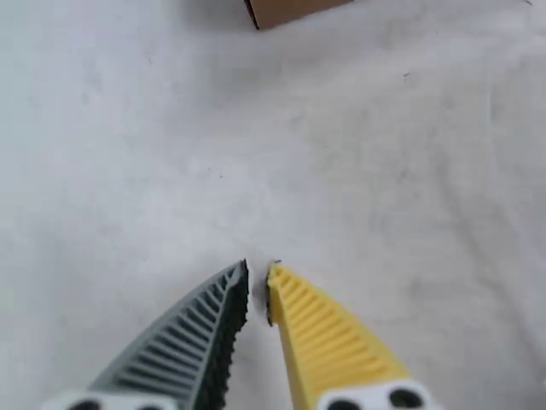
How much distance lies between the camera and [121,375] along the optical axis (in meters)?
0.082

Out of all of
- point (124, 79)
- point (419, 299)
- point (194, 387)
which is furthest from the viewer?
point (124, 79)

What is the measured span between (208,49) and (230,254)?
104mm

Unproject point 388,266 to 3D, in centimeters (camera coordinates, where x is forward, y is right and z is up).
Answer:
(14.6, 4.3, -2.3)

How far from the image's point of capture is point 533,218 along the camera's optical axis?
5.58 inches

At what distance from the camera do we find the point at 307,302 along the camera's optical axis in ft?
0.378

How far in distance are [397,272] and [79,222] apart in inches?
5.47

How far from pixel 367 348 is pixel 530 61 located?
14.2 cm

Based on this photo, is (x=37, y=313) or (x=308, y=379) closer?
(x=308, y=379)

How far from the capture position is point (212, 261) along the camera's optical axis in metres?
0.159

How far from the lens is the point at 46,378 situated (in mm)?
156

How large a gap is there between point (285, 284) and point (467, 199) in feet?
0.260

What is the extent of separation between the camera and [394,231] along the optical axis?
14.9 cm

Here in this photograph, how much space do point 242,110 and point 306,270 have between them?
7.9 cm

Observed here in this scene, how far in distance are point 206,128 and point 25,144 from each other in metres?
0.096

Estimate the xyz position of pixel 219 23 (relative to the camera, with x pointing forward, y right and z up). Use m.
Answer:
(0.196, -0.027, 0.093)

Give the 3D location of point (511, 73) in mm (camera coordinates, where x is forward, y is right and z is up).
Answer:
(160, 98, 55)

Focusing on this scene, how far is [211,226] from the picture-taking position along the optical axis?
6.43 inches

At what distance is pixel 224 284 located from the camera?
0.120 meters

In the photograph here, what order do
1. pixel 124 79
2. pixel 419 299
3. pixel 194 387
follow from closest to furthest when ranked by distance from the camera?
pixel 194 387
pixel 419 299
pixel 124 79

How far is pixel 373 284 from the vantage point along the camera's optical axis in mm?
145

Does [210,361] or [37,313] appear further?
[37,313]
